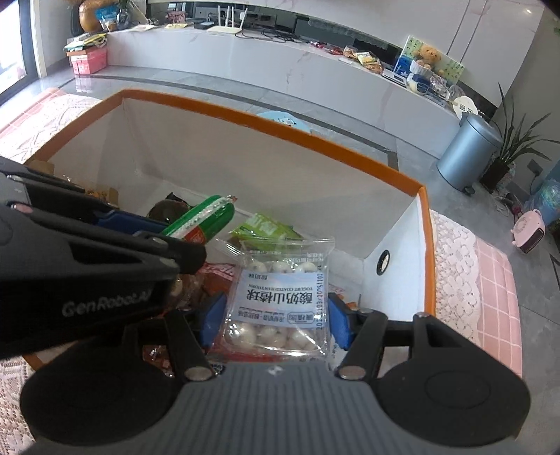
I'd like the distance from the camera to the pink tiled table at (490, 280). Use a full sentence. The camera's distance to the pink tiled table at (490, 280) comes out to 30.1 centimeters.
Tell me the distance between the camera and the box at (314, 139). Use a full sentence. The box at (314, 139) sits 18.6 centimeters from the camera.
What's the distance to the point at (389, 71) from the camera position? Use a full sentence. Measured from the camera, the point at (389, 71) is 122.6 centimeters away.
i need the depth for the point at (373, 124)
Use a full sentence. Seen from the camera, the point at (373, 124) lies at a depth of 135.2 centimeters.
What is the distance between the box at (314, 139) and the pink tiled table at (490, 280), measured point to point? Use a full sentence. Taking depth into account, the box at (314, 139) and the pink tiled table at (490, 280) are 35.1 centimeters apart.
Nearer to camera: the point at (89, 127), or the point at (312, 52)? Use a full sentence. Weighing the point at (89, 127) against the point at (312, 52) for camera distance, the nearer is the point at (89, 127).
